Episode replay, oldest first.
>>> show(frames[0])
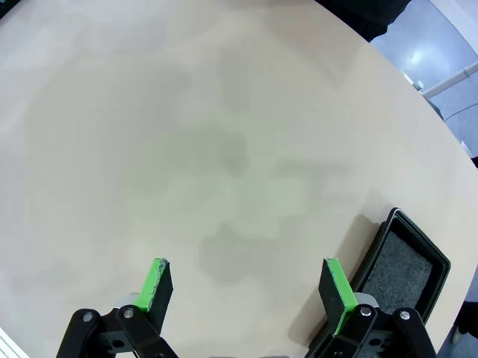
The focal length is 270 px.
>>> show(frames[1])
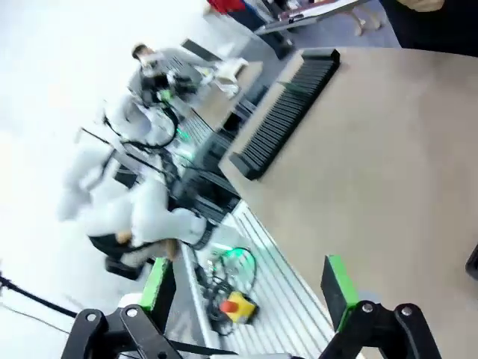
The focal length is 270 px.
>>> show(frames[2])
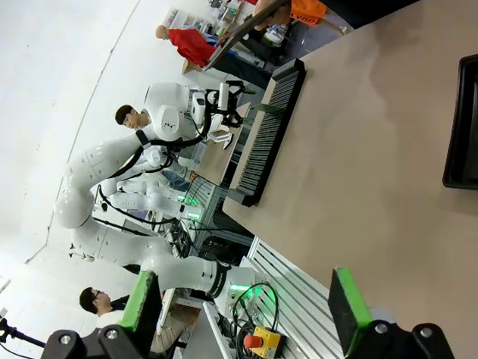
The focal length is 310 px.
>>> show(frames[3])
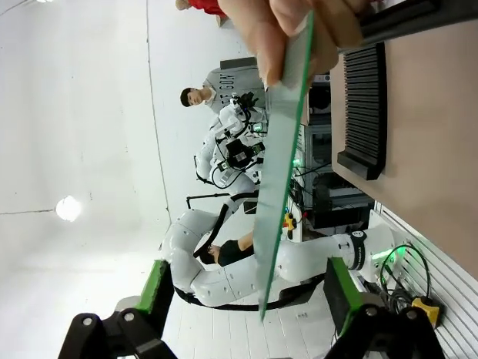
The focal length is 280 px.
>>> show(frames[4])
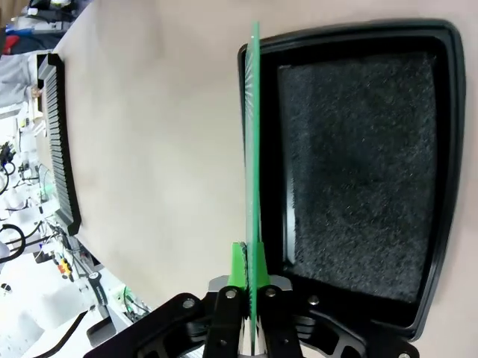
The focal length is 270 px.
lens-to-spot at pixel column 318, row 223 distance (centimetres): 18
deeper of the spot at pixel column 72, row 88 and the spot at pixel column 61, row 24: spot at pixel column 61, row 24
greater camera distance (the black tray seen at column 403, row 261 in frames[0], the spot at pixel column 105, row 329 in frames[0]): black tray seen at column 403, row 261 in frames[0]
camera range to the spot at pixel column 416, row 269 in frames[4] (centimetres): 14
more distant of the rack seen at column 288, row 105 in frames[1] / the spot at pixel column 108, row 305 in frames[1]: spot at pixel column 108, row 305 in frames[1]
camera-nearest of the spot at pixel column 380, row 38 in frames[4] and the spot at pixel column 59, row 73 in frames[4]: spot at pixel column 380, row 38 in frames[4]
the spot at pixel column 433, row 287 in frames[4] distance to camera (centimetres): 12
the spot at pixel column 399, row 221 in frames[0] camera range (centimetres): 26
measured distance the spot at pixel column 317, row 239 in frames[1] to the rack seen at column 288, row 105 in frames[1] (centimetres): 47
